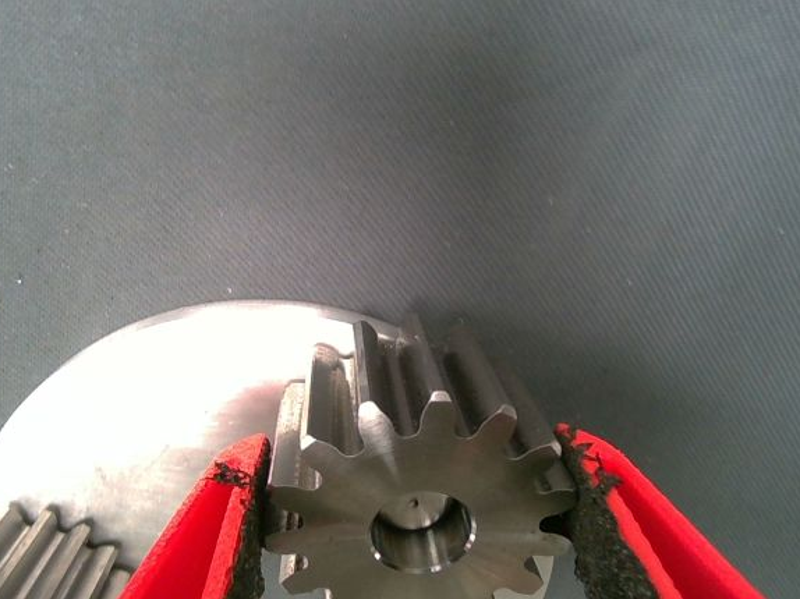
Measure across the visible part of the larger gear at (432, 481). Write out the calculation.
Actual size ≈ 4.6 cm
Opposite edges: (274, 464), (575, 498)
Size in pixels = sqrt((575 - 274)^2 + (498 - 464)^2) = 303 px
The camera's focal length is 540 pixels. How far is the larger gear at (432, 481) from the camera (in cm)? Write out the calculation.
Distance = focal length * actual size / size in pixels = 540 * 4.6 / 303 = 8.2 cm
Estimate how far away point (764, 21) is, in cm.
10.3
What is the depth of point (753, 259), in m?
0.116
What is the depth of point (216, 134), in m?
0.099
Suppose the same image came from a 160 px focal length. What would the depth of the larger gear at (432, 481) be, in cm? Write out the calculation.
Distance = focal length * actual size / size in pixels = 160 * 4.6 / 303 = 2.4 cm
